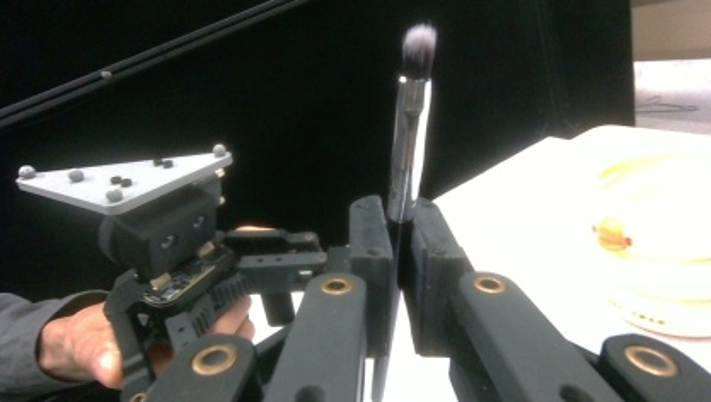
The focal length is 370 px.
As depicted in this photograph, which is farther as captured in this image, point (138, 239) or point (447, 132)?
point (447, 132)

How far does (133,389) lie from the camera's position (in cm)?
14.0

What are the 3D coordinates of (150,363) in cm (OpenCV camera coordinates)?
(-8.5, 6.8, 15.4)

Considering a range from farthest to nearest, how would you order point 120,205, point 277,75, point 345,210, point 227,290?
1. point 345,210
2. point 277,75
3. point 227,290
4. point 120,205

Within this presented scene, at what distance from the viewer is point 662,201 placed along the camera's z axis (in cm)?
25.3

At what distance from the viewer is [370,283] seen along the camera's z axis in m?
0.08

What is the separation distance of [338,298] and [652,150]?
0.31 meters

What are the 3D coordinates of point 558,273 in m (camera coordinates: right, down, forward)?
(0.181, 0.065, 0.329)

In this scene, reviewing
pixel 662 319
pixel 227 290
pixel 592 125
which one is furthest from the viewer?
pixel 592 125

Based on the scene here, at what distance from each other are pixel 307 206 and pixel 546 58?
1.01 metres

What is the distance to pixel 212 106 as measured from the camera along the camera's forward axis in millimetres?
1016

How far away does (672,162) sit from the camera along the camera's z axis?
26.5cm

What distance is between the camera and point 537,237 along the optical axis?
38.2cm

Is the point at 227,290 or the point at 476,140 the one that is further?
the point at 476,140

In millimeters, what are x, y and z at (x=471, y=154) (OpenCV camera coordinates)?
(417, -169, 1332)

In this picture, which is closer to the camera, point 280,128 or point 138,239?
point 138,239

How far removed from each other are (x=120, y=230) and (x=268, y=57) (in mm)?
963

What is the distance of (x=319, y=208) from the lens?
1.19 metres

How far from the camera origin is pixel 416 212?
0.10 metres

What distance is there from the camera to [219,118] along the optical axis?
3.372ft

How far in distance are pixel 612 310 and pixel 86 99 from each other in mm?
1139

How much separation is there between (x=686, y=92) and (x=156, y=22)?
2.64 metres

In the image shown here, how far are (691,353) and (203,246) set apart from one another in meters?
0.31
